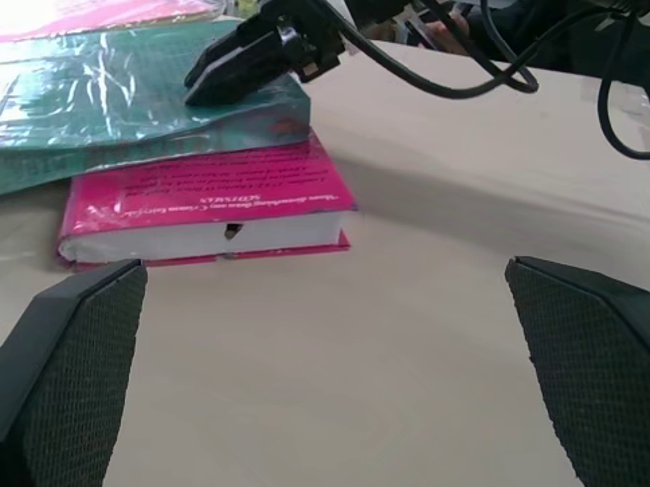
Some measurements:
<question>How long is the pink book from one end to the other? In m, please.</question>
<answer>about 0.155 meters</answer>
<question>How distant is the pink book at (277, 200) from the green cover at (6, 118)? In m, please.</question>
<answer>about 0.167 meters</answer>
